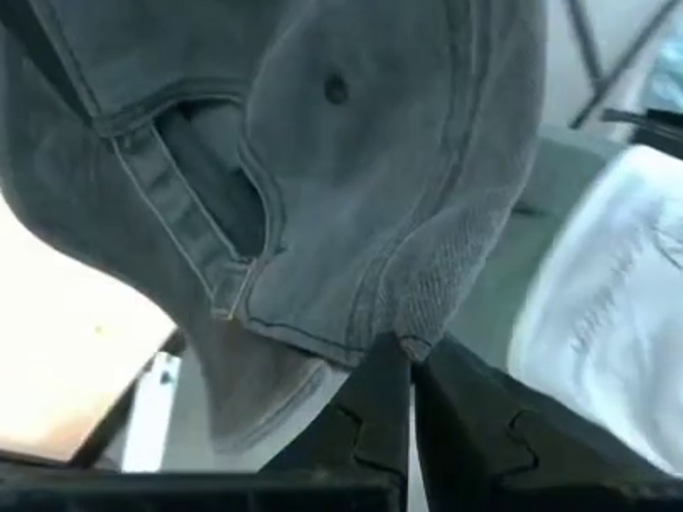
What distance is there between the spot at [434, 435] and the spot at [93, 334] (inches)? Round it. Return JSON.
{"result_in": 14}

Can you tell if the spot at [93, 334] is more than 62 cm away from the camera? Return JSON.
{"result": false}

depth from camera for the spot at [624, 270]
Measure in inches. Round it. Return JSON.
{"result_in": 26}

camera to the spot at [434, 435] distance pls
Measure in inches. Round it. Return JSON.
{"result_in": 3}

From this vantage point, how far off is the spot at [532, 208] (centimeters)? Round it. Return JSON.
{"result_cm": 76}

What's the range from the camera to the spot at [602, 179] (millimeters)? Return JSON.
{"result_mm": 713}

